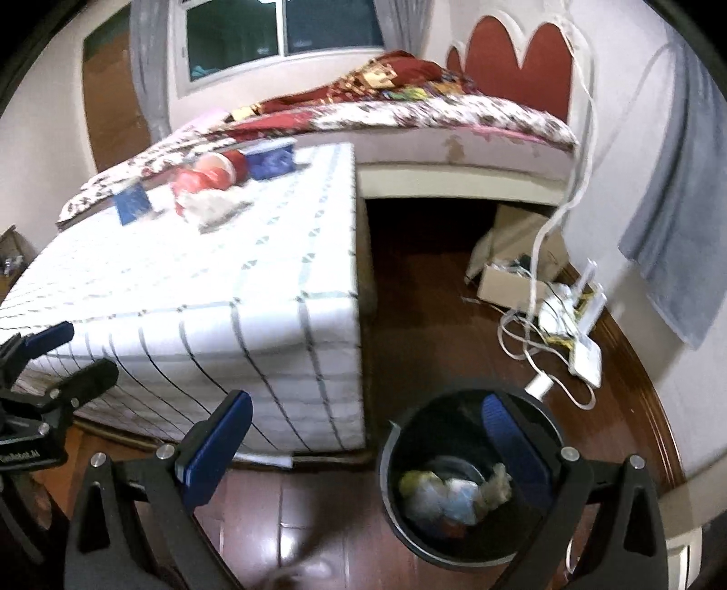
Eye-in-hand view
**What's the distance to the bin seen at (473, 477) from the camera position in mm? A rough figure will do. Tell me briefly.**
Roughly 431 millimeters from the viewpoint.

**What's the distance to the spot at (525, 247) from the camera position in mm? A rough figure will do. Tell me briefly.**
Roughly 835 millimeters from the viewpoint.

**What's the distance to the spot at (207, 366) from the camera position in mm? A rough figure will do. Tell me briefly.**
Roughly 185 millimeters from the viewpoint.

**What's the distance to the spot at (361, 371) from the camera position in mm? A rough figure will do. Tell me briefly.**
Roughly 207 millimeters from the viewpoint.

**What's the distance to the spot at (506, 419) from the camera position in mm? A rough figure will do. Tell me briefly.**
Roughly 85 millimeters from the viewpoint.

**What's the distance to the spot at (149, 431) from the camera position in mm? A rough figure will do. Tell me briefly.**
Roughly 323 millimeters from the viewpoint.

